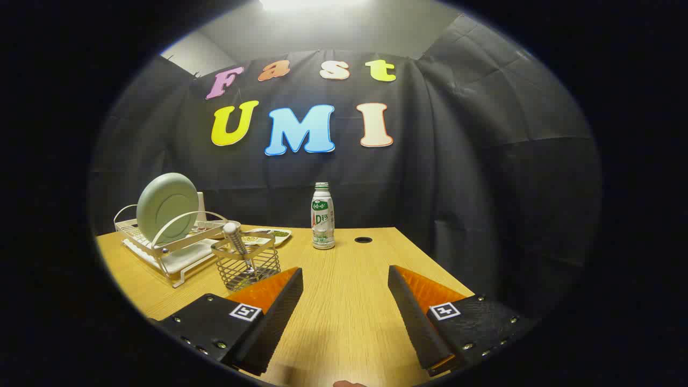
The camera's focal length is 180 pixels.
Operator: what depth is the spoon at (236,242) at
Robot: 0.152 m
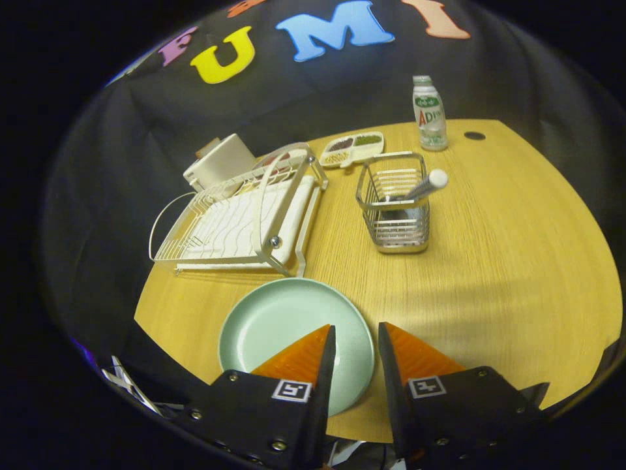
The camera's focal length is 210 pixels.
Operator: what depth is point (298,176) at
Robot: 0.348 m
